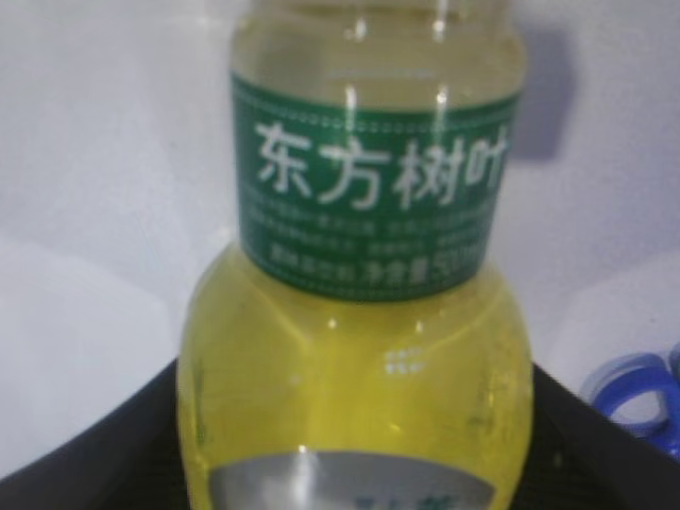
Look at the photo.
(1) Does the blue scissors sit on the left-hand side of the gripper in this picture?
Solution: no
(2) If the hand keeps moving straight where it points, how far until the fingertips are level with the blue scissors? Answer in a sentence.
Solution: Projected onto the approach axis, the distance from the fingertips to the blue scissors comes to 20 millimetres.
